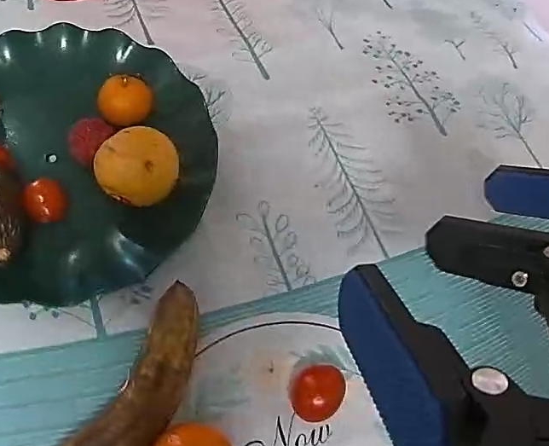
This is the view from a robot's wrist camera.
In camera coordinates, the spot at pixel (432,360) has a depth of 9.0 centimeters.
Measured in 3D, the distance from the spot at pixel (478,276) to the spot at pixel (432,360) is 7.8 centimeters.
The estimated distance from the spot at pixel (89,243) to the spot at pixel (91,117) is 9.2 centimeters.
The spot at pixel (89,243) is at a depth of 33.4 centimeters.
